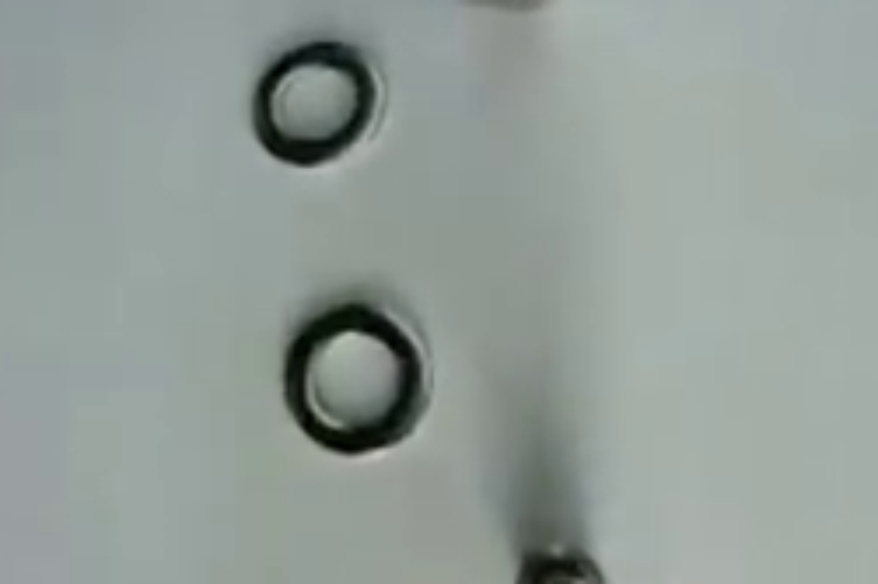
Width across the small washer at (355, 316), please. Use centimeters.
Somewhere near 3.5 cm.
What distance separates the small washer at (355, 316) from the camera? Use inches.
I'd estimate 6.7 in.
